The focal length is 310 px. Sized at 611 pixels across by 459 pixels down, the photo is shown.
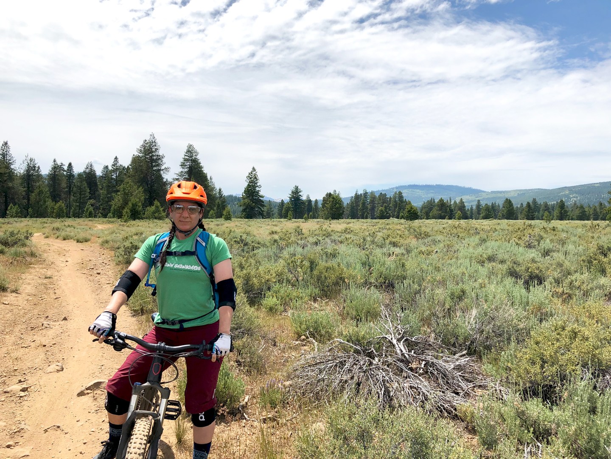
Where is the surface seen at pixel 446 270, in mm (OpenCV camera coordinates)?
(3667, 1064, 8141)

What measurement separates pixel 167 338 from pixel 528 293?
686cm

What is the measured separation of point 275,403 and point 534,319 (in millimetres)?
4178

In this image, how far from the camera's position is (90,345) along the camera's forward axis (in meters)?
5.66

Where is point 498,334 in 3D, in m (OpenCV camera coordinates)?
(3.01, 1.63, 4.89)

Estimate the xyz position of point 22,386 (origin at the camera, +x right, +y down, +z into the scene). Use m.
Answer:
(-3.91, 2.17, 4.33)

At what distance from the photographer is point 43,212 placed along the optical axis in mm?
60812

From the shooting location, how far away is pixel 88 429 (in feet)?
11.8

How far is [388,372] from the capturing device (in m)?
3.91

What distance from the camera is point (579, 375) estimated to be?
10.5ft

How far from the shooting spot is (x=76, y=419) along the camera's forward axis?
149 inches

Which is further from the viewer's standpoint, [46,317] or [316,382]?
[46,317]

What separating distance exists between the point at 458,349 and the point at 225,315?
150 inches

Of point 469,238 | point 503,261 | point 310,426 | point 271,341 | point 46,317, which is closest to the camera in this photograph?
point 310,426

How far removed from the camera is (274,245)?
46.5ft

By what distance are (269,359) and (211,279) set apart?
2.69m

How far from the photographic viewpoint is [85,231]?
25.1 meters

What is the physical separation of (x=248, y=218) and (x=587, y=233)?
2211 inches

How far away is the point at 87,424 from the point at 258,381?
205cm

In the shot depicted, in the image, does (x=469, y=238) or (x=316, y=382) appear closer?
(x=316, y=382)

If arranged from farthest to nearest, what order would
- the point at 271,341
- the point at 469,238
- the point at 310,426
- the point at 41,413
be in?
the point at 469,238 → the point at 271,341 → the point at 41,413 → the point at 310,426

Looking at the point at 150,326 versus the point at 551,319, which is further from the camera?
the point at 150,326

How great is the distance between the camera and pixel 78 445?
3.38 metres
